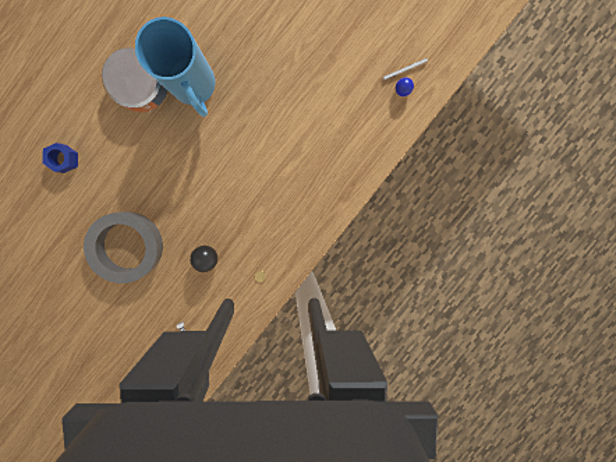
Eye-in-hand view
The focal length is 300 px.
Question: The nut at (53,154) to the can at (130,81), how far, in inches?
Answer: 6.6 in

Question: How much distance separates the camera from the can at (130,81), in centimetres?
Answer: 40.4 cm

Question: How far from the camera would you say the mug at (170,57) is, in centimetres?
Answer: 41.3 cm

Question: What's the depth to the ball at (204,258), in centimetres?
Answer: 44.5 cm

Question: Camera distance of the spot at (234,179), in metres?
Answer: 0.473 m

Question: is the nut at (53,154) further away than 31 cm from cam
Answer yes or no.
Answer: yes

